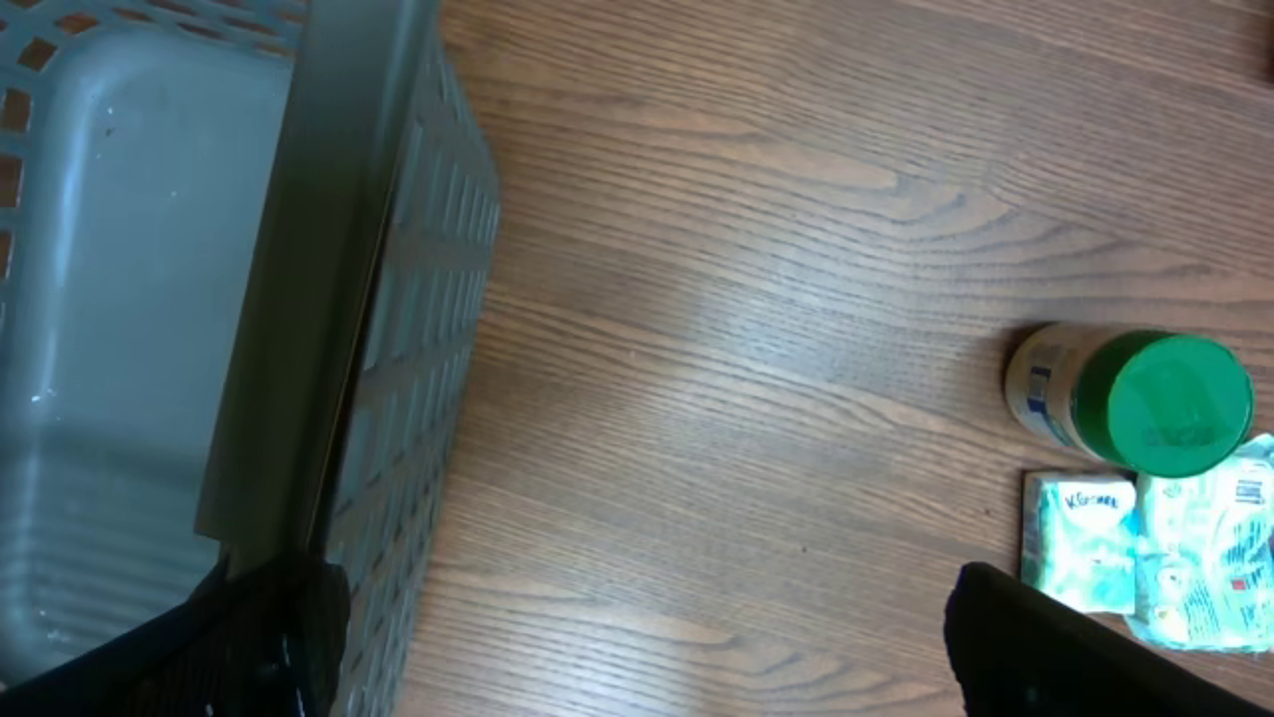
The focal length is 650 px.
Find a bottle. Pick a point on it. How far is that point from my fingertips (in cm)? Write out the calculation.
Where the fingertips would meet: at (633, 588), depth ≈ 9.5 cm
Bottle: at (1135, 395), depth ≈ 28.5 cm
Forward = object depth - fingertip depth = 28.5 - 9.5 = 19.0 cm
Right of the fingertips ≈ 22.2 cm
Down from the fingertips ≈ -1.8 cm
Straight-line distance = √(forward² + right² + down²) = √(19.0² + 22.2² + (-1.8)²) = 29.3 cm
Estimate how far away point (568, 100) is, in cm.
35.8
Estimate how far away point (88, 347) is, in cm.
35.8
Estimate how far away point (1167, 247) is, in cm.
36.3
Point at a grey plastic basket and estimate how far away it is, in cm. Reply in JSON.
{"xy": [249, 170], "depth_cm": 35.0}
